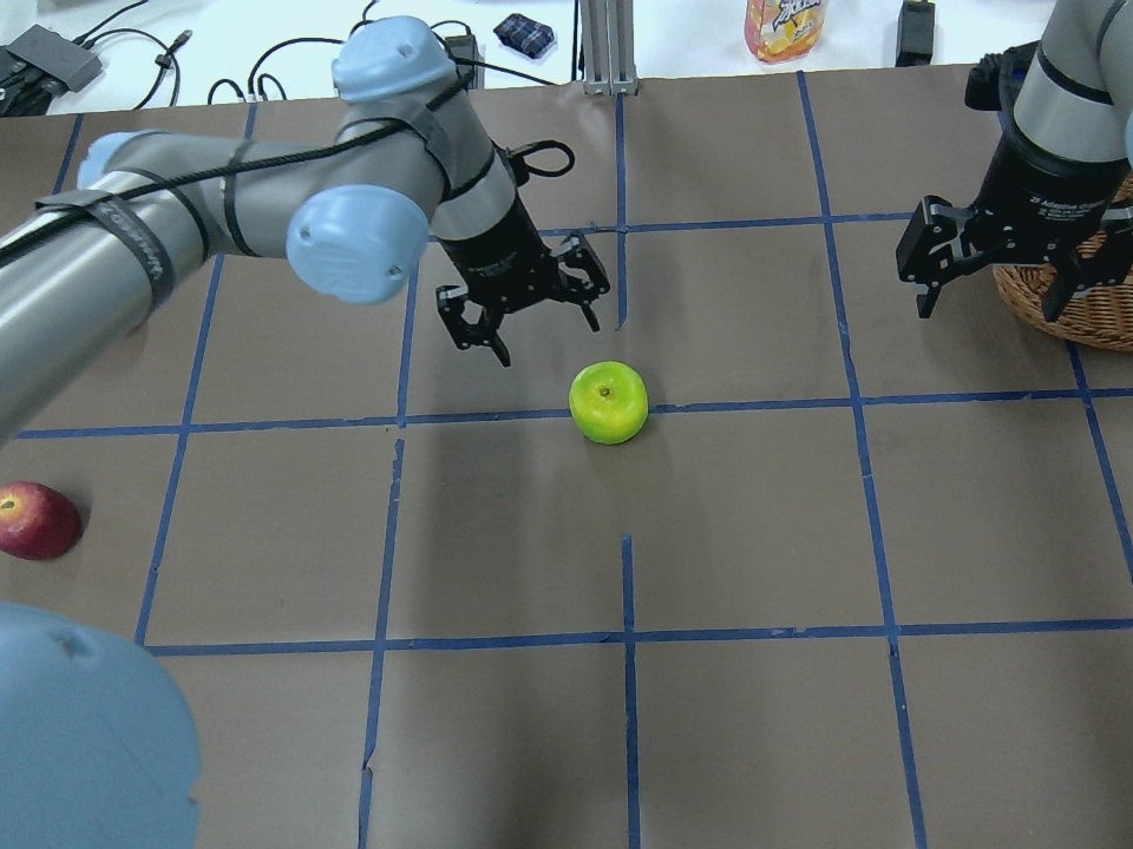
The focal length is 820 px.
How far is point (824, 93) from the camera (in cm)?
104.8
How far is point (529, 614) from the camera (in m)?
0.799
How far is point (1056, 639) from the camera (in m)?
0.765
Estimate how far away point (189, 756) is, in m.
0.269
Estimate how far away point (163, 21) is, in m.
1.294
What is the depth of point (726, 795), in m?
0.721
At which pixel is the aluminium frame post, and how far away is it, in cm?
(608, 44), 99.5 cm
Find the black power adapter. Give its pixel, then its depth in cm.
(916, 20), 117.4 cm
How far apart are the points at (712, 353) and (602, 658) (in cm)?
34.8
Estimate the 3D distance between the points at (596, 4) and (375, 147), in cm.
55.1
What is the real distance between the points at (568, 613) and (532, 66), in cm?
82.0
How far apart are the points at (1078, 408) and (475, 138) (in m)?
0.673
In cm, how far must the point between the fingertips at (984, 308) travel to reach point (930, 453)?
25.2
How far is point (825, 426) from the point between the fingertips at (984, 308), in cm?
26.1
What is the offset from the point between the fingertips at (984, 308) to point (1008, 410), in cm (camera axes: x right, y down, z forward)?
13.2, 7.4, 23.4
